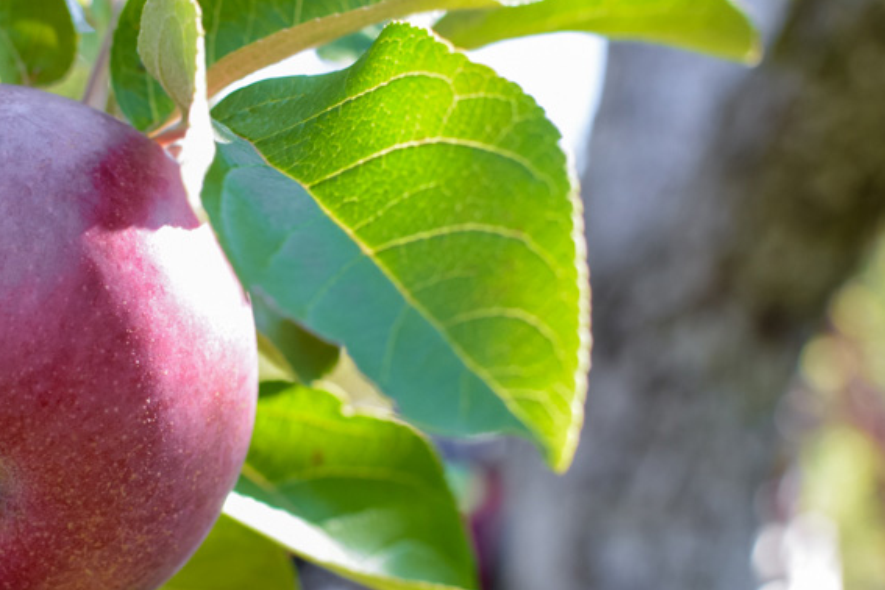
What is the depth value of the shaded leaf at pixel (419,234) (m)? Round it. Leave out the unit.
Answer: 0.25
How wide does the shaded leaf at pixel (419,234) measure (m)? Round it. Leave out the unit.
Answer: 0.04
